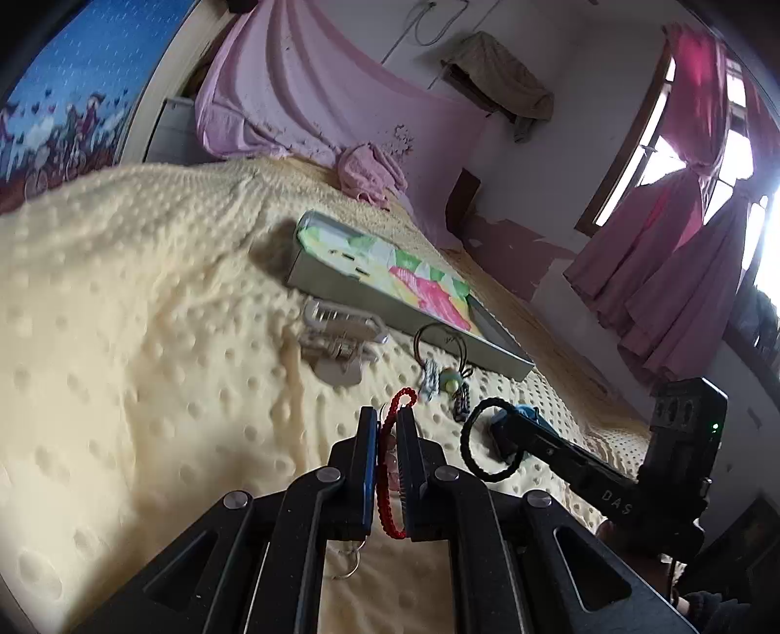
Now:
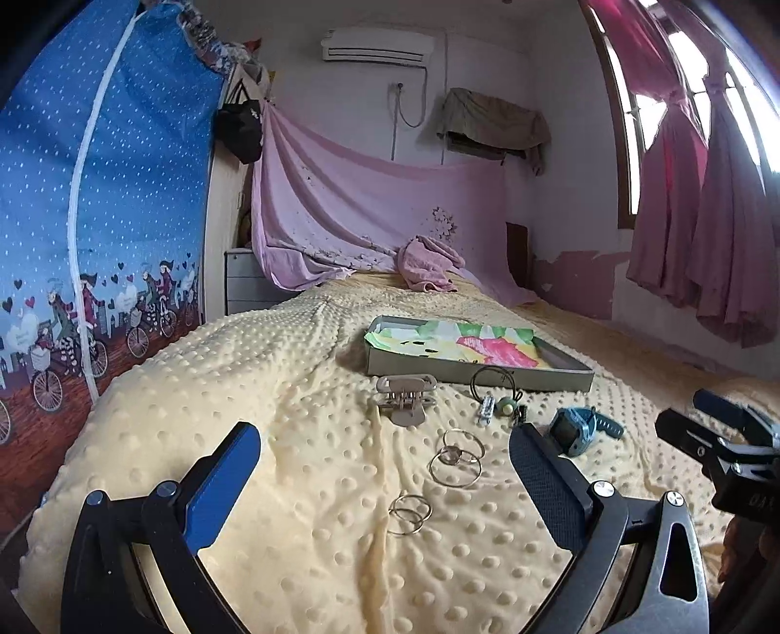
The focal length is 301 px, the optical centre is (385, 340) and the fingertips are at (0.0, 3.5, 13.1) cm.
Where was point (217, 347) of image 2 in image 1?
[91, 205]
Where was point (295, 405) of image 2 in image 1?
[177, 321]
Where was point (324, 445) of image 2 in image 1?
[214, 415]
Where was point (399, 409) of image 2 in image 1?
[330, 359]
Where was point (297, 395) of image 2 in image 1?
[184, 301]
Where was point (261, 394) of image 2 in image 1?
[128, 298]
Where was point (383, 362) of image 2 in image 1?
[311, 273]
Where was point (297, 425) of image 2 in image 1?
[174, 368]
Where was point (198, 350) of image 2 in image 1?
[66, 205]
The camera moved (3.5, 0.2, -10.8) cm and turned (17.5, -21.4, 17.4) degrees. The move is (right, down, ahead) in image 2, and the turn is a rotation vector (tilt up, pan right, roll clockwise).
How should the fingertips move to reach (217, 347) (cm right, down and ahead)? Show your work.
Match in image 1: (91, 205)
Lens distortion: too large to triangulate
Depth by eye ≈ 30.3 cm
Right of the camera ≈ -19.0 cm
Down from the camera ≈ 0.8 cm
From the fingertips = (right, down, depth) - fingertips = (-19.0, 0.8, 30.3) - (0.0, 3.5, 13.1) = (-19.0, -2.7, 17.2) cm
Would the fingertips close on that exact spot? no
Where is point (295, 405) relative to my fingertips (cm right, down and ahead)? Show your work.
Match in image 1: (177, 321)
Lens distortion: noticeable, but triangulation still works here
Without the rotation = (177, 321) rotated by (-17.5, 21.4, -17.4) degrees = (324, 451)
Shift in y = 451 - 405 = 46 px
Pixels from centre = 451 - 340 = 111 px
Depth = (focal length * move down - pixels from centre * move ahead) / shift = (301 * 0.2 - 111 * (-10.8)) / 46 = (60.2 - (-1198.8)) / 46 = 1259 / 46 = 27.4 cm
Right of the camera ≈ -8.6 cm
Down from the camera ≈ 6.2 cm
From the fingertips = (right, down, depth) - fingertips = (-8.6, 6.2, 27.4) - (0.0, 3.5, 13.1) = (-8.6, 2.7, 14.3) cm
Would the fingertips close on that exact spot? no
